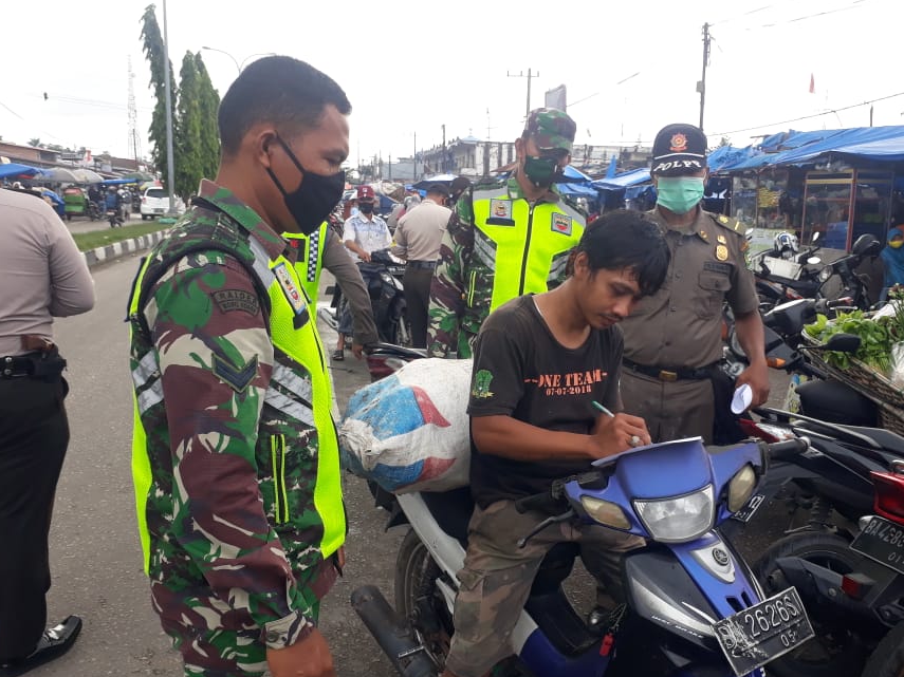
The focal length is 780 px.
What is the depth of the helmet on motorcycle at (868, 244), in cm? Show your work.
Opposite edges: (852, 246), (881, 246)
Real size ≈ 25.2 cm
Size in pixels = 881 - 852 = 29 px
Depth = focal length · real size / size in pixels = 780 · 25.2 / 29 = 677.8 cm
